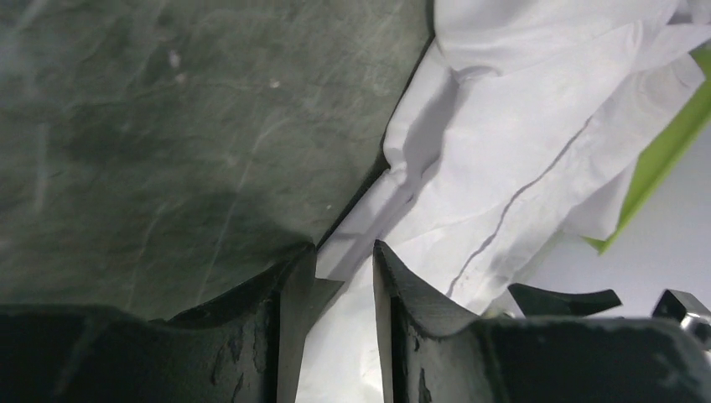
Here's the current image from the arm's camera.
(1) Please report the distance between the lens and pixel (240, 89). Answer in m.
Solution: 0.092
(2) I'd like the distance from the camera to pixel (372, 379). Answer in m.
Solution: 0.299
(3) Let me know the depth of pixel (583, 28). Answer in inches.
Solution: 4.9
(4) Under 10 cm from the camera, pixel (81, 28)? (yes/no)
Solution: Yes
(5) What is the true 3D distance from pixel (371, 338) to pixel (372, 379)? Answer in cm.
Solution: 7.3
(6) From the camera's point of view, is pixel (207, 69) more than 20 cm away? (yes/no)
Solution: No
